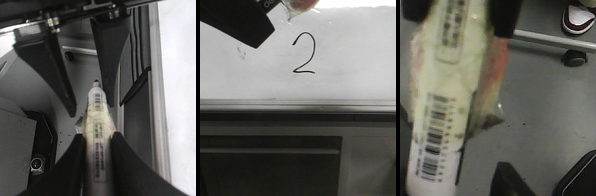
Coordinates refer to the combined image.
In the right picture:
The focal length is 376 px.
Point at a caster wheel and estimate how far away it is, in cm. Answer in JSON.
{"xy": [575, 56], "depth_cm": 114.5}
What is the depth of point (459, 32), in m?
0.085
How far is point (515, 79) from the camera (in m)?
1.180
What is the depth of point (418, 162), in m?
0.096
